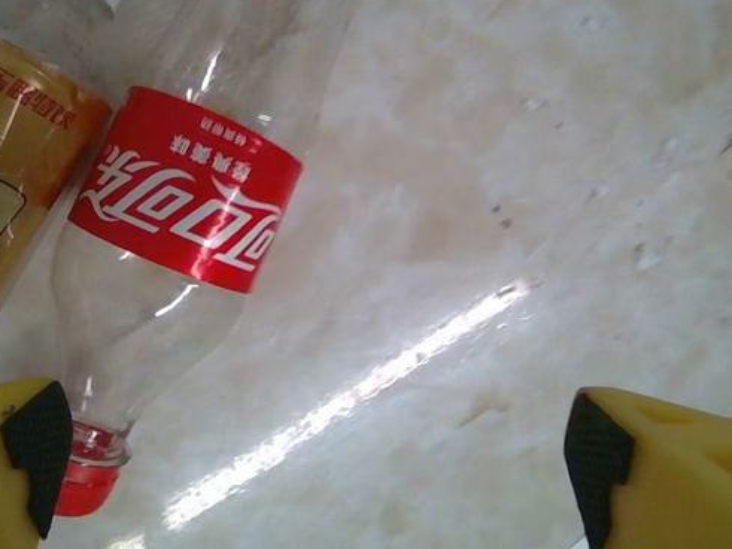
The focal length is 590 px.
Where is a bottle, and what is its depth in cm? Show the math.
Location: (169, 230)
Edges: (112, 125), (285, 202)
Size in pixels = sqrt((285 - 112)**2 + (202 - 125)**2) = 189 px
Actual size ~ 5.6 cm
Depth = focal length * actual size / size in pixels = 590 * 5.6 / 189 = 17.5 cm
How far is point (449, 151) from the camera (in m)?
0.25
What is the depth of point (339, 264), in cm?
23.9
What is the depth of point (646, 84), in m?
0.28
